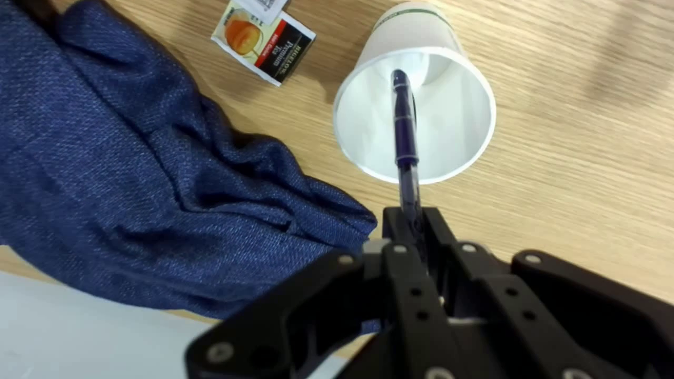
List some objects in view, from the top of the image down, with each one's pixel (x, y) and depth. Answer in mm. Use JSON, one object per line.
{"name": "tea bag packet", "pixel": [272, 50], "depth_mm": 294}
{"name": "blue denim cloth", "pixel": [120, 181], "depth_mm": 330}

